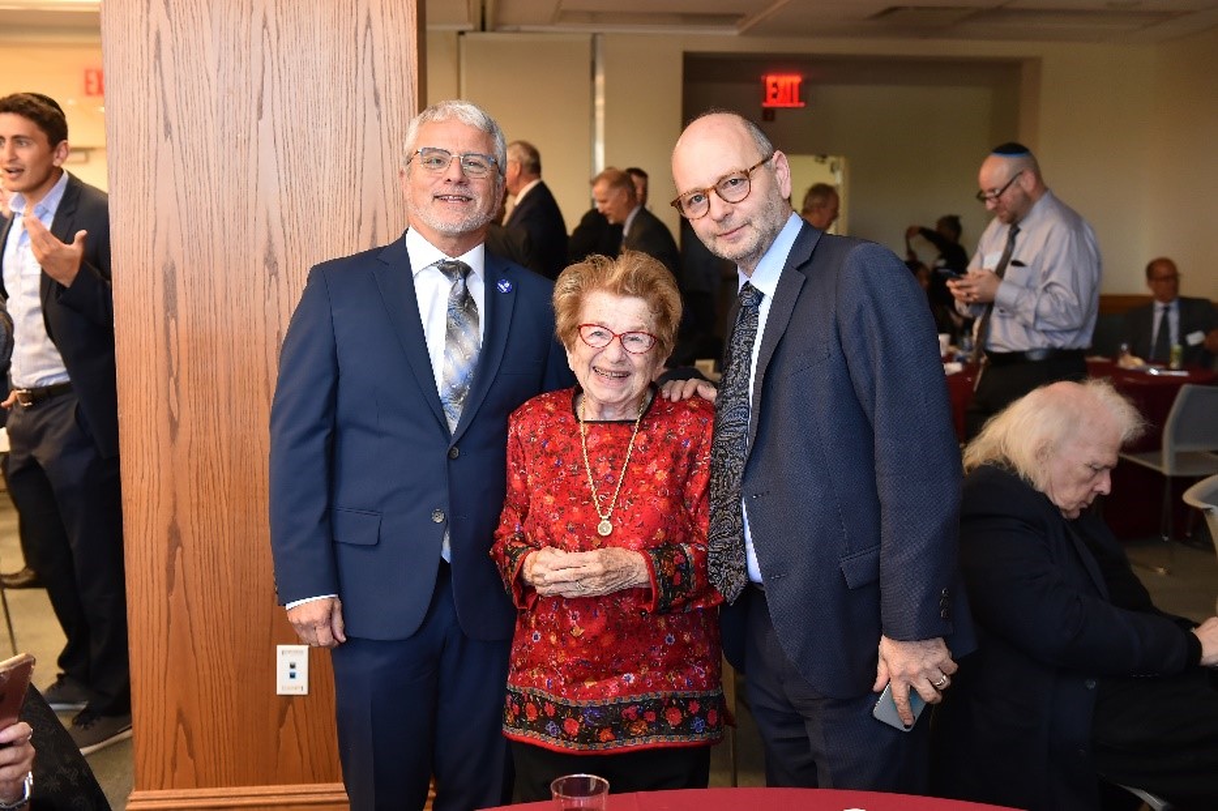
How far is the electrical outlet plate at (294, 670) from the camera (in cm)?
321.1
